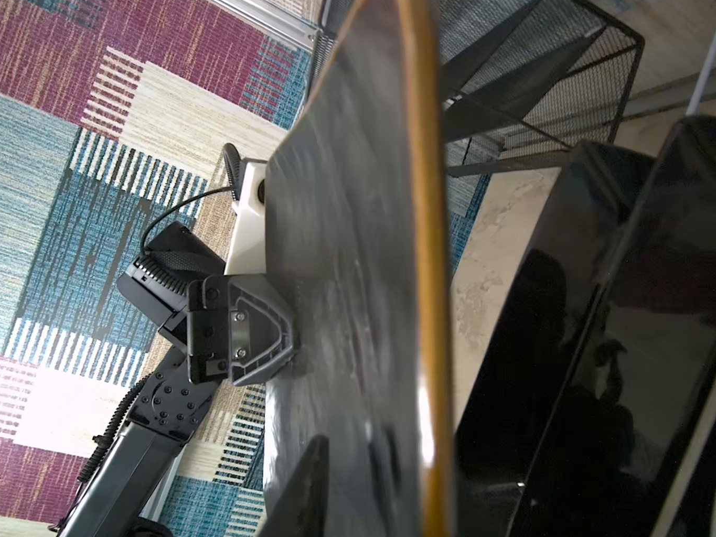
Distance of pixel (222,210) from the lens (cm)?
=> Roughly 69.2 centimetres.
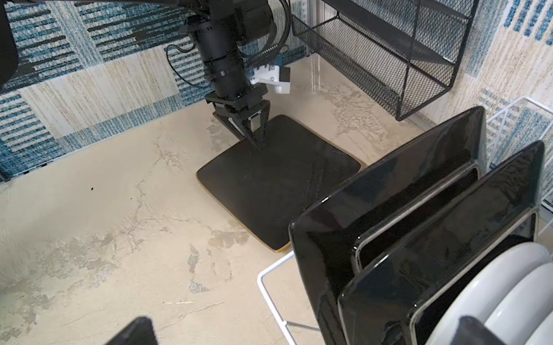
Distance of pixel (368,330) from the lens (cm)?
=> Roughly 19.0 centimetres.
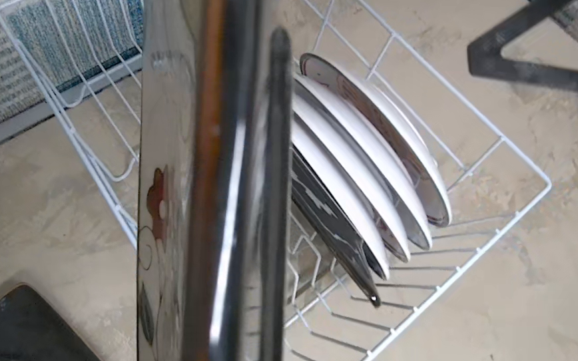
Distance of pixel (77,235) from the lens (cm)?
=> Roughly 44.8 centimetres.
